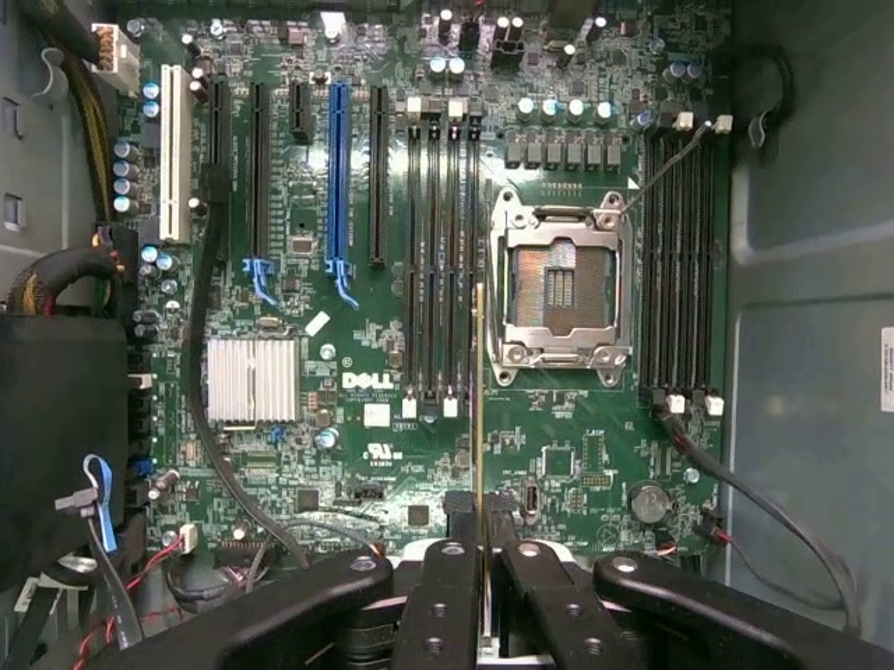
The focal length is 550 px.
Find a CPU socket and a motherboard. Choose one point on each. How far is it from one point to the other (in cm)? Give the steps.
CPU socket: pixel (560, 278), depth ≈ 29.0 cm
Motherboard: pixel (472, 217), depth ≈ 28.8 cm
Gap across the image ≈ 5.6 cm
Depth gap = 29.0 − 28.8 = 0.2 cm
Straight-line distance = √(gap across the image² + depth gap²) = √(5.6² + 0.2²) = 5.6 cm
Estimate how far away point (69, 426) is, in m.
0.220
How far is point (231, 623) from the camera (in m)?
0.082
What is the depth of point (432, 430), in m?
0.292
